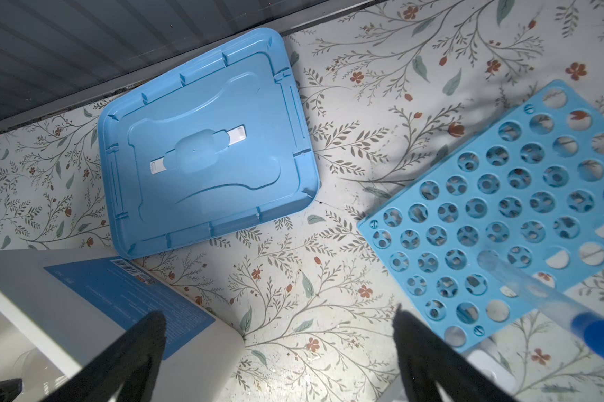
For alignment with the blue rack at pixel [498, 190], is a left correction of the hand required?
A: No B: Yes
Answer:
A
whats the distance to the blue lid at pixel [204, 150] from the gripper fingers
A: 53.9 centimeters B: 29.3 centimeters
Answer:
B
Along the gripper's pointing direction, how far is the fingertip plane from the blue rack at pixel [498, 190]?
A: 11.5 centimeters B: 2.5 centimeters C: 5.4 centimeters D: 24.6 centimeters
Answer:
A
